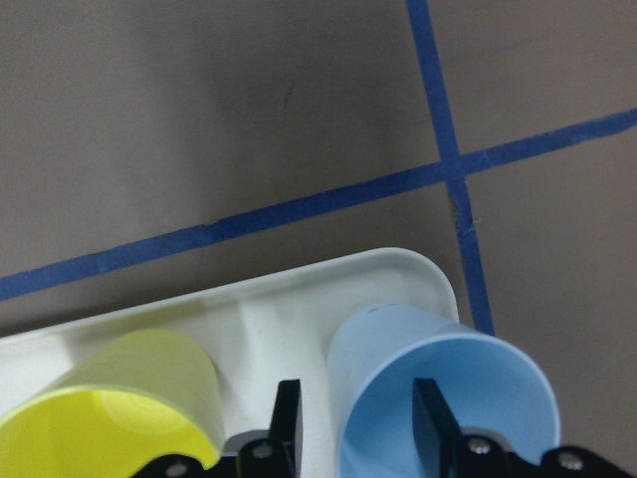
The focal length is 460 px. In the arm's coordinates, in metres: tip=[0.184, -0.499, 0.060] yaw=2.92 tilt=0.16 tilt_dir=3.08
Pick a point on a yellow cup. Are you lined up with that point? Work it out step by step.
Yellow cup: pixel (131, 415)
Where the gripper would land: (340, 373)
Error right in the image ≈ -0.092 m
Error up in the image ≈ -0.024 m
Image right, in the arm's axes = (cos(yaw), sin(yaw)) = (cos(2.92), sin(2.92)) = (-0.976, 0.220)
Image up, in the arm's axes = (-sin(yaw), cos(yaw)) = (-0.220, -0.976)
Move = error right × image right + error up × image up = -0.092 × (-0.976, 0.220) + (-0.024) × (-0.220, -0.976) = (0.095, 0.003) m
Target = tip + move = (0.184, -0.499) + (0.095, 0.003) = (0.279, -0.496) m
Distance to move = √(0.095² + 0.003²) = 0.095 m
Lined up (within 0.02 m)? 0.095 ≥ 0.02, so no
